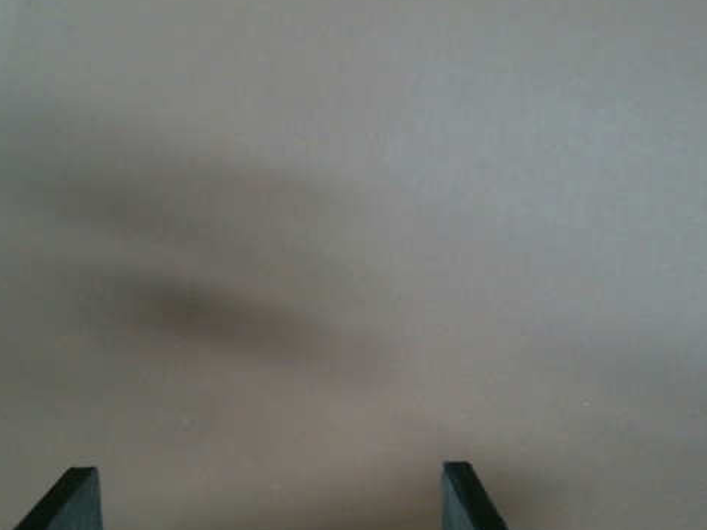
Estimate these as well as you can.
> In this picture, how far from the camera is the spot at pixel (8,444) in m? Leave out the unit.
0.308
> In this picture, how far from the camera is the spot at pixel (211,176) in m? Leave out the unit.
0.285
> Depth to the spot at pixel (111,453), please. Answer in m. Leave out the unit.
0.312
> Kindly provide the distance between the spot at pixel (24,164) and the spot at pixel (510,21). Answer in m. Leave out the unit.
0.249
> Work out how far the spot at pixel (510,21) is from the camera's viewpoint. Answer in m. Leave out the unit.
0.279
